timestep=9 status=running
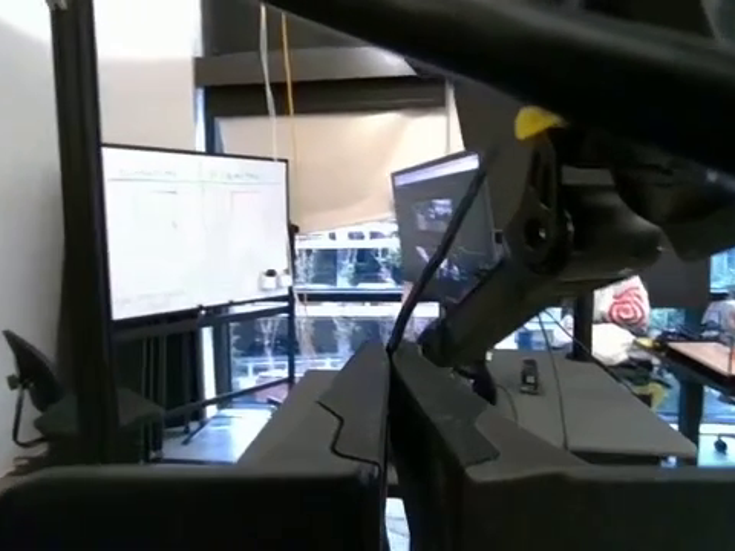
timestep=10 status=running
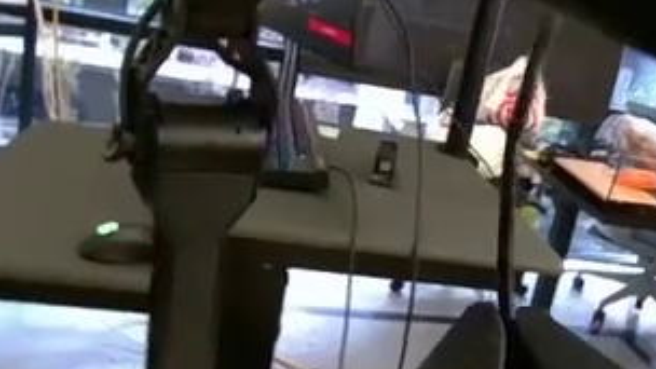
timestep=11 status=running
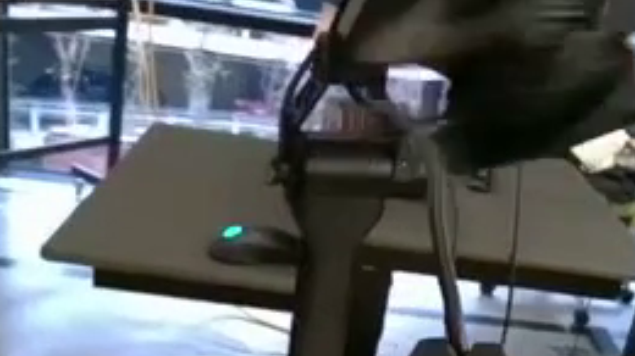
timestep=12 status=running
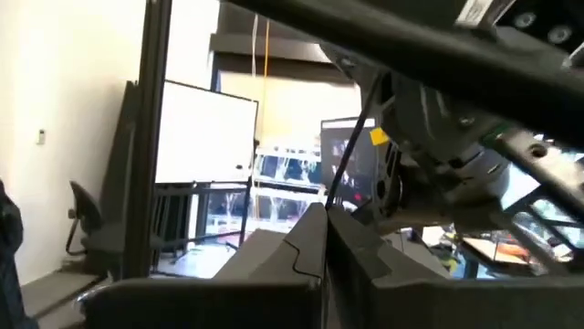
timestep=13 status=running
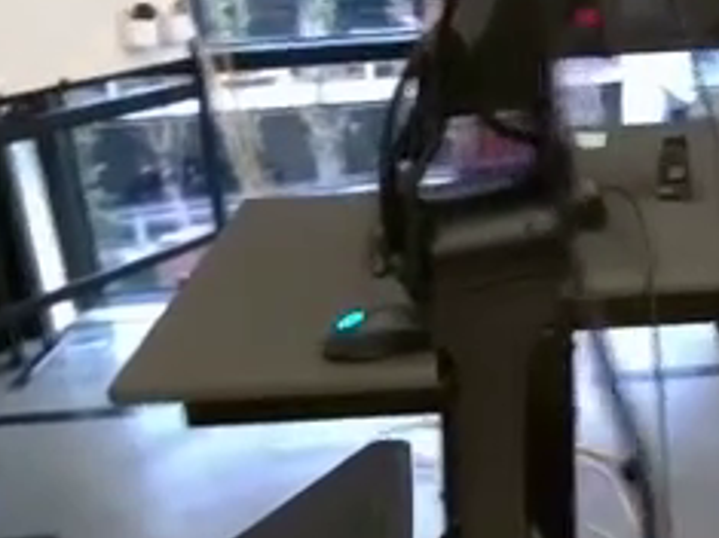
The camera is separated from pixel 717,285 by 84 centimeters.
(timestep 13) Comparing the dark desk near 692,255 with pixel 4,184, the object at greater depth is pixel 4,184.
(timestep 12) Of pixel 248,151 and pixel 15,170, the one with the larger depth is pixel 248,151.
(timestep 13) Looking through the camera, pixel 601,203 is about 101 centimeters away.
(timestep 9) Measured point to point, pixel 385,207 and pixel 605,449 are 249 centimeters apart.
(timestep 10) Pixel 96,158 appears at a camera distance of 116 centimeters.
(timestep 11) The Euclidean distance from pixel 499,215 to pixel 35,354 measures 172 centimeters.
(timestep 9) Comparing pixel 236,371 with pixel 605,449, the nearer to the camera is pixel 605,449.
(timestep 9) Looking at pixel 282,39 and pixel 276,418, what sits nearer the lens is pixel 276,418.
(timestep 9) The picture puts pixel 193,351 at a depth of 295 centimeters.
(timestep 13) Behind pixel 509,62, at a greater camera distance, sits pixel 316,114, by 286 centimeters.
